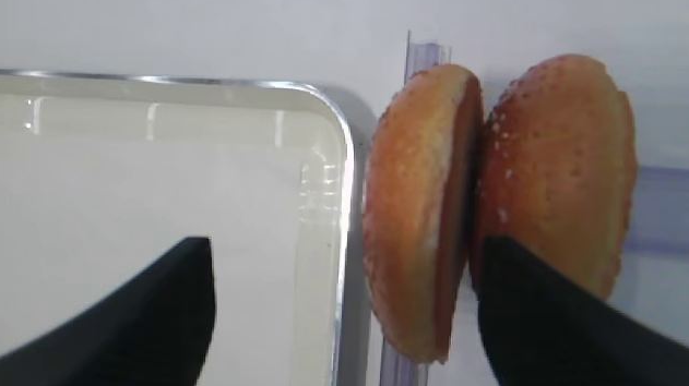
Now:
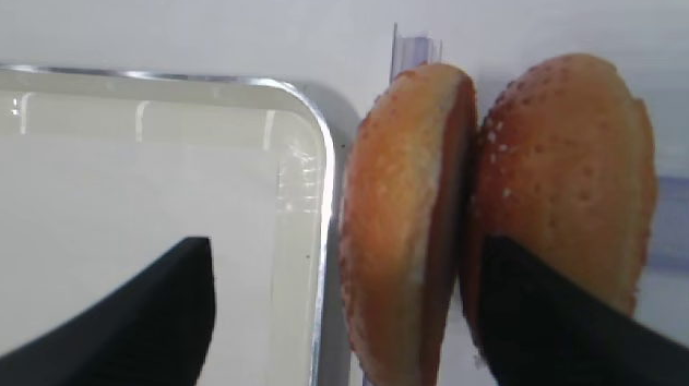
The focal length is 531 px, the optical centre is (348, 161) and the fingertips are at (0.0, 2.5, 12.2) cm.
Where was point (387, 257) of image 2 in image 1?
[405, 226]
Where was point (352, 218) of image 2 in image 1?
[374, 196]
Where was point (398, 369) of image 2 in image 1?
[414, 326]
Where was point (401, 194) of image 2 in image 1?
[417, 172]
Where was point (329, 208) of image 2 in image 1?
[348, 201]
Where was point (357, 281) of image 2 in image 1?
[379, 249]
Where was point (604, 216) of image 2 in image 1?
[592, 189]
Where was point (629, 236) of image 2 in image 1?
[614, 206]
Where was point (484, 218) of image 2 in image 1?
[489, 197]
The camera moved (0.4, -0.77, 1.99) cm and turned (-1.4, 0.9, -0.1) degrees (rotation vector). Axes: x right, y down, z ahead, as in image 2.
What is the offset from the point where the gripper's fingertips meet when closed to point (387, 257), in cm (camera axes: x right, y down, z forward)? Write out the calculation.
In image 1: (405, 226)
Lens distortion: small
Corrected for the turn = (405, 226) rotated by (1.4, -0.9, 0.1) degrees = (396, 213)
Disparity in y = 213 − 257 = -44 px
Pixels from centre = 213 − 161 = 52 px
Depth = (focal length × move down − pixels from centre × move ahead) ÷ disparity = (531 × (-0.77) − 52 × 1.99) ÷ (-44) = (-408.87 − 103.48) ÷ (-44) = -512.35 ÷ (-44) = 11.6 cm
Right of the camera = (x − centre x) × depth ÷ focal length = (387 − 348) × 11.6 ÷ 531 = 0.9 cm
Down from the camera = (y − centre y) × depth ÷ focal length = (257 − 161) × 11.6 ÷ 531 = 2.1 cm
From the fingertips = (right, down, depth) − fingertips = (0.9, 2.1, 11.6) − (0.0, 2.5, 12.2) = (0.9, -0.4, -0.6) cm
Between the fingers? yes
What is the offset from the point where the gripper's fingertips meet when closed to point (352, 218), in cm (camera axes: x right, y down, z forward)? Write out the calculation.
In image 1: (374, 196)
Lens distortion: small
Corrected for the turn = (374, 196) rotated by (1.4, -0.9, 0.1) degrees = (366, 183)
Disparity in y = 183 − 218 = -35 px
Pixels from centre = 183 − 161 = 22 px
Depth = (focal length × move down − pixels from centre × move ahead) ÷ disparity = (531 × (-0.77) − 22 × 1.99) ÷ (-35) = (-408.87 − 43.78) ÷ (-35) = -452.65 ÷ (-35) = 12.9 cm
Right of the camera = (x − centre x) × depth ÷ focal length = (352 − 348) × 12.9 ÷ 531 = 0.1 cm
Down from the camera = (y − centre y) × depth ÷ focal length = (218 − 161) × 12.9 ÷ 531 = 1.4 cm
From the fingertips = (right, down, depth) − fingertips = (0.1, 1.4, 12.9) − (0.0, 2.5, 12.2) = (0.1, -1.1, 0.7) cm
Between the fingers? maybe
